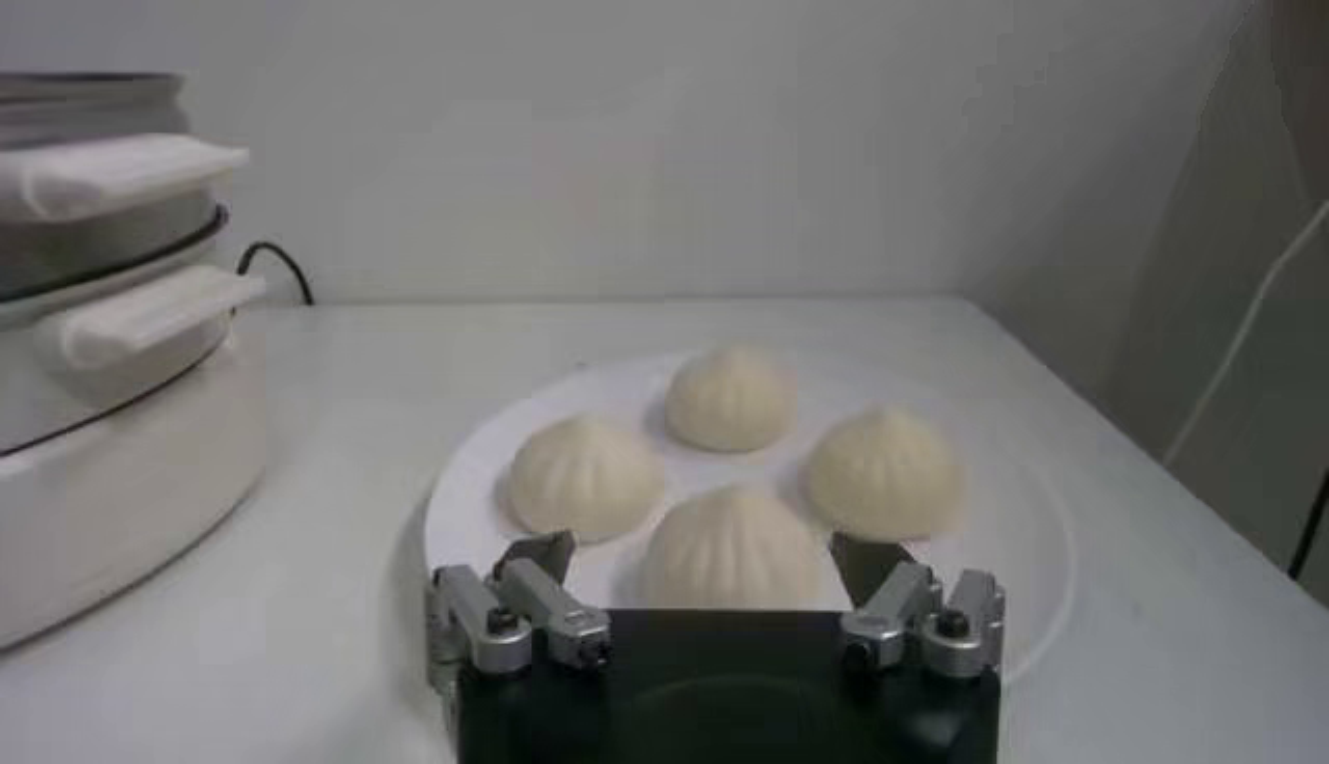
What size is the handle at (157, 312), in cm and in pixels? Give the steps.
True span ≈ 9.8 cm
Edges: (43, 352), (259, 277)
Apparent span = √((259 - 43)² + (352 - 277)²) = 229 px
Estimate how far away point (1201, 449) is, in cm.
73.5
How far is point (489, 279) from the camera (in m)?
0.650
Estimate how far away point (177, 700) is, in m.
0.274
